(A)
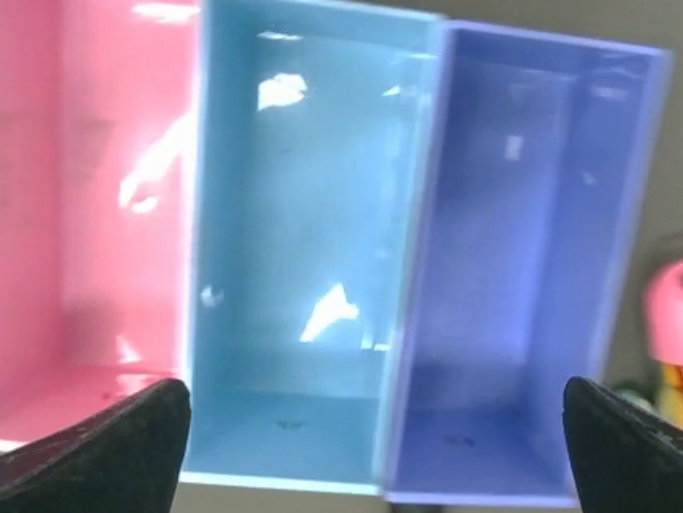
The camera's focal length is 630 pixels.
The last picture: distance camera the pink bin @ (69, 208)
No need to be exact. 28 centimeters
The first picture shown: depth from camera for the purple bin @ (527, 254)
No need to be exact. 28 centimeters
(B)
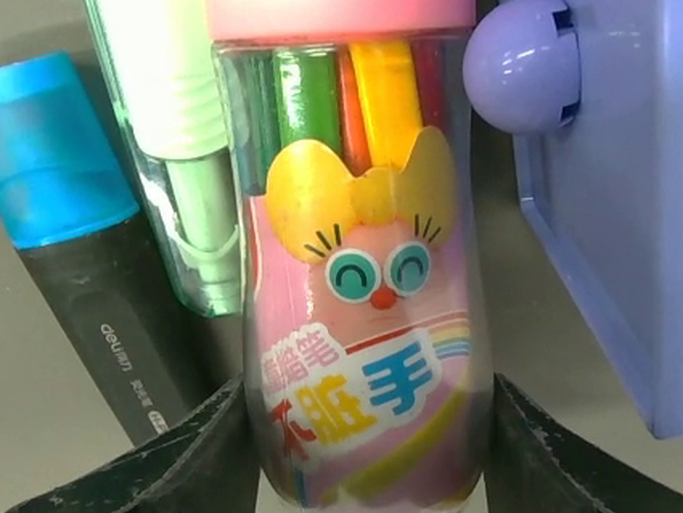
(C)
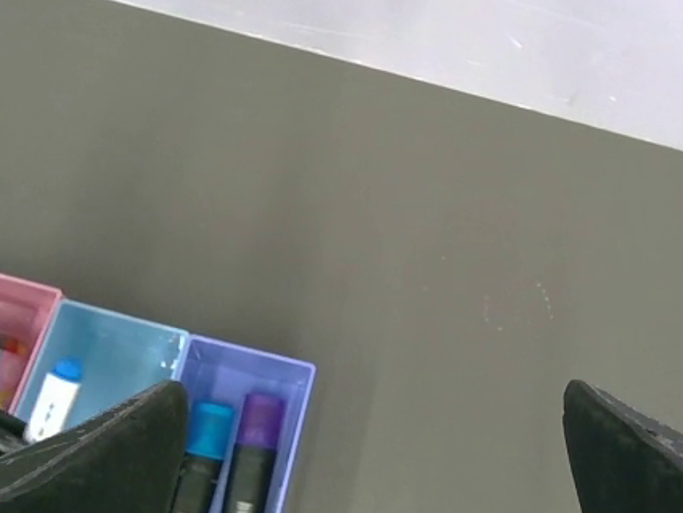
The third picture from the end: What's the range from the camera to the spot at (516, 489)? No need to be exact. 23 centimeters
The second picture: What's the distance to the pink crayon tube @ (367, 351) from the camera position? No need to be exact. 11 centimeters
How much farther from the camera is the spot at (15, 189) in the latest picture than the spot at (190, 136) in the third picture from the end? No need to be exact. 25 centimeters
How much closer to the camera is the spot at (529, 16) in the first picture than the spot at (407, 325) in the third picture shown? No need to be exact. 19 centimeters
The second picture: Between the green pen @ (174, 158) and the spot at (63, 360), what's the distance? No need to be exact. 7 centimeters
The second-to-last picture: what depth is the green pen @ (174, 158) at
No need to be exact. 13 centimeters
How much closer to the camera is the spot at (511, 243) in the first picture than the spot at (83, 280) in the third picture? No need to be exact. 16 centimeters
